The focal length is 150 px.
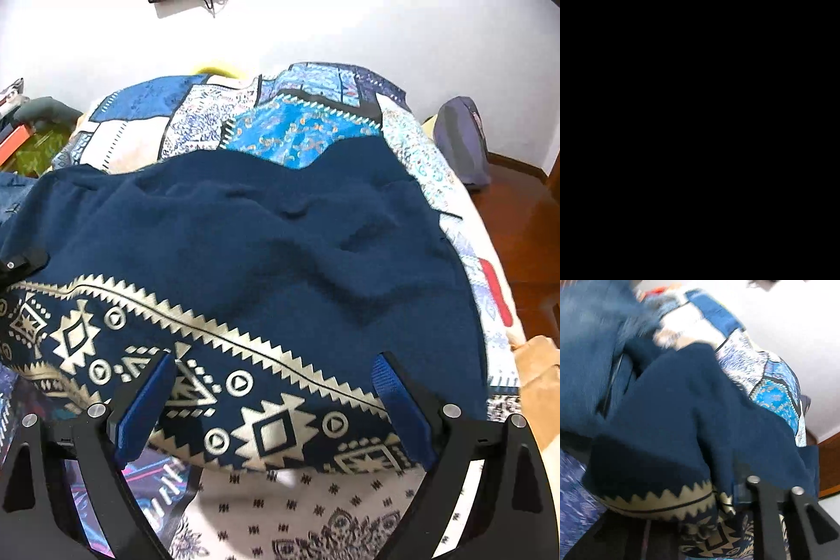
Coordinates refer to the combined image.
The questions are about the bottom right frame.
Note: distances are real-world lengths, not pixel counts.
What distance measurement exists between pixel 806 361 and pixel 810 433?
108.3 centimetres

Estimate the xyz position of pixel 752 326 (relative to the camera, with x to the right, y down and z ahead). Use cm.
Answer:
(41.5, -77.4, 94.7)

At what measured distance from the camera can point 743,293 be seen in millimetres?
752

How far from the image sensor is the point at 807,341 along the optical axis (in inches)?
32.65

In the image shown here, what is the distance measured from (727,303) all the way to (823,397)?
1.350 meters

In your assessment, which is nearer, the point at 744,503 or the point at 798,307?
the point at 744,503

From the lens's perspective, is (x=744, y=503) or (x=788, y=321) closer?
(x=744, y=503)

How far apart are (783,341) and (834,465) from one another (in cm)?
154.5

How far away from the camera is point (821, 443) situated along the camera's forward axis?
1476 millimetres

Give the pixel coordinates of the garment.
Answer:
(673,414)

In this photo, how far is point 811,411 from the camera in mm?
1319

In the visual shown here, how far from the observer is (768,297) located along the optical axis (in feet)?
2.326

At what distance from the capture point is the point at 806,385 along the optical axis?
1131 mm

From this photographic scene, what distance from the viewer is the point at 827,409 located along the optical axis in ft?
3.936

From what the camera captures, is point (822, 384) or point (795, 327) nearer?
point (795, 327)

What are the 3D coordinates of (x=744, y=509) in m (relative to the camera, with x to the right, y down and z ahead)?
(0.023, 0.050, 0.066)

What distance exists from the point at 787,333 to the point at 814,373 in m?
0.480

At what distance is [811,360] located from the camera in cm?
92.9
